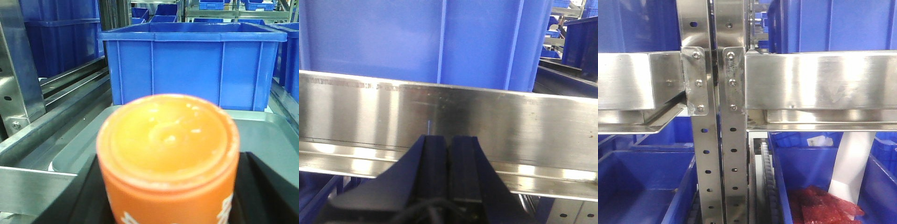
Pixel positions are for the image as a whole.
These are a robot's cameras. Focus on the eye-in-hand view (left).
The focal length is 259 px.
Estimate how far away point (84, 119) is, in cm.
54.0
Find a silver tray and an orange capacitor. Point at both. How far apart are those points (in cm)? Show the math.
Silver tray: at (283, 145), depth: about 42.6 cm
Orange capacitor: at (168, 139), depth: about 8.3 cm
Difference in the image plane: about 19.8 cm
Depth difference = 42.6 - 8.3 = 34.3 cm
Total distance = sqrt(difference in the image plane^2 + depth difference^2) = sqrt(19.8^2 + 34.3^2) = 39.6 cm
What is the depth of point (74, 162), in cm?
37.9
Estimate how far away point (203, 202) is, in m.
0.074
